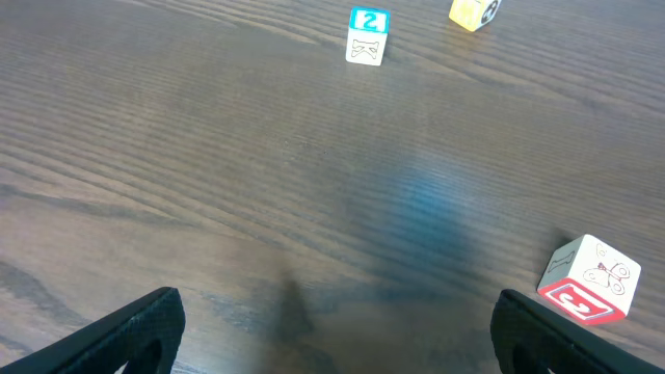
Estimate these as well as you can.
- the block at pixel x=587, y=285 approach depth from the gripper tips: 5.5 centimeters
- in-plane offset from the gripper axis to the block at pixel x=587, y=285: 12.3 centimeters right, then 4.2 centimeters down
